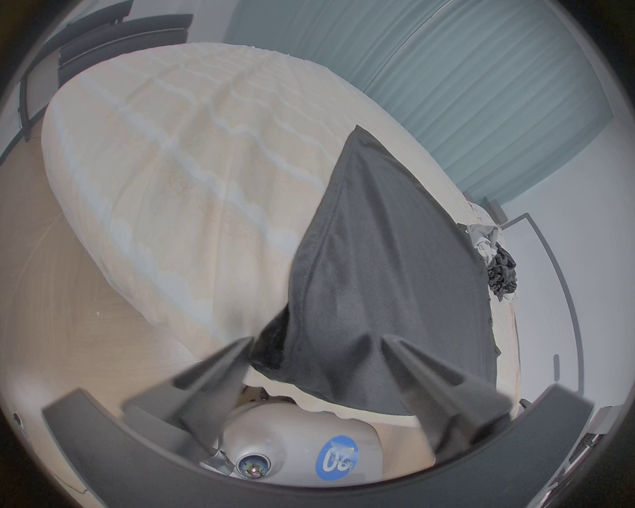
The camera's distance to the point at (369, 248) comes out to 17.9 centimeters.
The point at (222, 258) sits 9.8 centimeters from the camera.
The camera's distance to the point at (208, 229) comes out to 10.0 centimeters.
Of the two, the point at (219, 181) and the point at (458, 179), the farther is the point at (458, 179).
